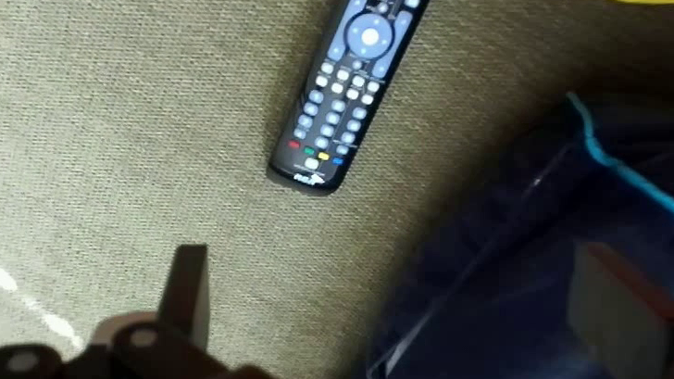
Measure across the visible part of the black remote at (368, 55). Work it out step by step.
Actual span ≈ 4.6 cm
Opposite edges: (325, 36), (395, 68)
Apparent span = sqrt((395 - 325)^2 + (68 - 36)^2) = 77 px
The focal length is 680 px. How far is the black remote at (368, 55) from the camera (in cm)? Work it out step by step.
Distance = focal length * actual span / apparent span = 680 * 4.6 / 77 = 40.6 cm
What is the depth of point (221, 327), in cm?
51.2
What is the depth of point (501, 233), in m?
0.38
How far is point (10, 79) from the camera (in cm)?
44.2
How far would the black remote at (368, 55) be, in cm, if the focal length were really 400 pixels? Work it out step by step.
Distance = focal length * actual span / apparent span = 400 * 4.6 / 77 = 23.9 cm
